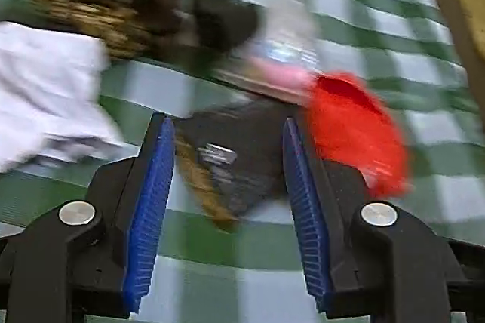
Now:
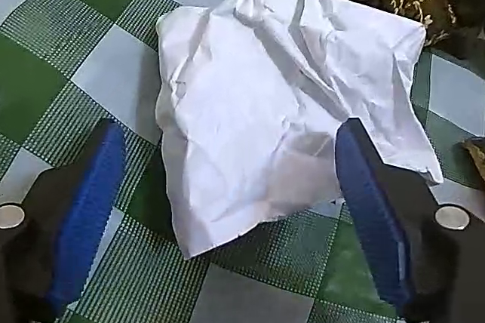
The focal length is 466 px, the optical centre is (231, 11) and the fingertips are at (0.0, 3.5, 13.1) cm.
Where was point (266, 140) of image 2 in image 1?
out of view
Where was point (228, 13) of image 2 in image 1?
out of view
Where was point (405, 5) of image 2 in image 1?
[97, 28]
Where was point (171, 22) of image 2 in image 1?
out of view
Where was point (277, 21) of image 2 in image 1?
out of view
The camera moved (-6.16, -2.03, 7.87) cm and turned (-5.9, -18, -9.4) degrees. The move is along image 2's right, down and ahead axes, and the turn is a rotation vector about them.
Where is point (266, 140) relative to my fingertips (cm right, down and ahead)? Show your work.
Same point in image 1: out of view, so can't triangulate
Depth ≈ 12.5 cm
Right of the camera ≈ 1.0 cm
Down from the camera ≈ 3.6 cm
Offset = (right, down, depth) − fingertips = (1.0, 3.6, 12.5) − (0.0, 3.5, 13.1) = (1.0, 0.1, -0.6) cm
Is that point where the fingertips would close? yes
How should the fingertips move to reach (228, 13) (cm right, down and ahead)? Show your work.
Same point in image 1: out of view, so can't triangulate
Depth ≈ 14.6 cm
Right of the camera = (x − centre x) × depth ÷ focal length = (228 − 231) × 14.6 ÷ 466 = -0.1 cm
Down from the camera = (y − centre y) × depth ÷ focal length = (13 − 11) × 14.6 ÷ 466 = 0.1 cm
Offset = (right, down, depth) − fingertips = (-0.1, 0.1, 14.6) − (0.0, 3.5, 13.1) = (-0.1, -3.4, 1.5) cm
Is that point where the fingertips would close? no
